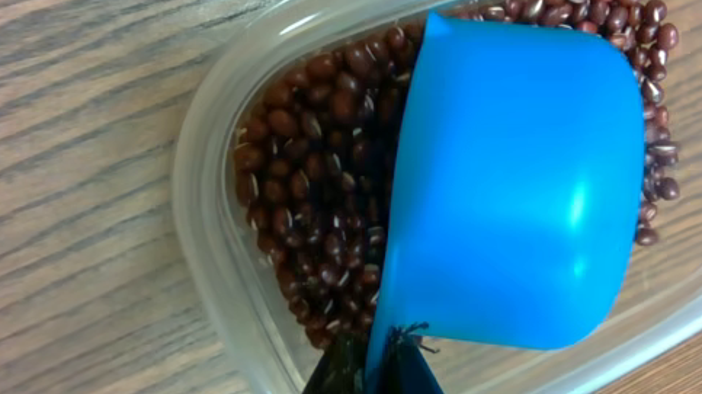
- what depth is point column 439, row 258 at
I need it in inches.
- 3.9 in.
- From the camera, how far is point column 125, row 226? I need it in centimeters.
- 15.9 cm.
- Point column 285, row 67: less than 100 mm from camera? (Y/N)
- N.
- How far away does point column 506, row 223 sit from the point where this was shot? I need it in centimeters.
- 9.7 cm.
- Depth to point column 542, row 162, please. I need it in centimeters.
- 9.6 cm.
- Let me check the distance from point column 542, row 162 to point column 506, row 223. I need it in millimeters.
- 15 mm.
